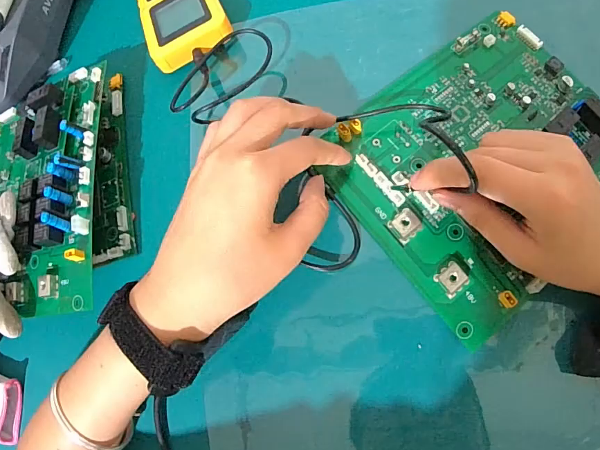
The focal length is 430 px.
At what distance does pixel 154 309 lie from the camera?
7.87 inches

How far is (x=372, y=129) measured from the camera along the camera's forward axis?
0.936 feet

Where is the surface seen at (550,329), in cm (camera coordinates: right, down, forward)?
(15.4, 6.7, 22.6)

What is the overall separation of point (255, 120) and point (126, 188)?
149mm

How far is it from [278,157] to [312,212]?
0.038m

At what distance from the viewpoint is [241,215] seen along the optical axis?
202 millimetres

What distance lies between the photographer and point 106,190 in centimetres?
30.8

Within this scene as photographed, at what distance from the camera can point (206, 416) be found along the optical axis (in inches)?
10.35

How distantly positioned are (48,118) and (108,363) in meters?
0.219

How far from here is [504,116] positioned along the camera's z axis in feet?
0.885

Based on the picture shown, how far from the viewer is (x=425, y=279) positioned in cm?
25.5

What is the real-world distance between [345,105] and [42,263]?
0.842ft

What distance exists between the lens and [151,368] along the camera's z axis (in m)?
0.190

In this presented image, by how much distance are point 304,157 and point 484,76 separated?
0.160 meters

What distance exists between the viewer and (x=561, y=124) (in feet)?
0.756

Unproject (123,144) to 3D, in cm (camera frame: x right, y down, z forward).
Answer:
(-14.8, -6.6, 32.9)

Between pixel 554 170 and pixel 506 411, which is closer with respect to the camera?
pixel 554 170

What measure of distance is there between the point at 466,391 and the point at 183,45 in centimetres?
32.7

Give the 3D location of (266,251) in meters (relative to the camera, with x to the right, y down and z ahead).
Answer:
(-0.016, 0.013, 0.210)
